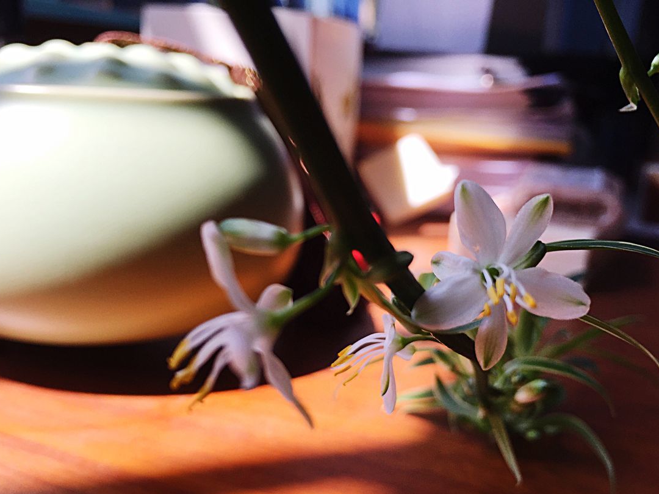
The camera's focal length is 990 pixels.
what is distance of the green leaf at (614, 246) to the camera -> approx. 11.4 centimetres
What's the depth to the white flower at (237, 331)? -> approx. 10.6 centimetres
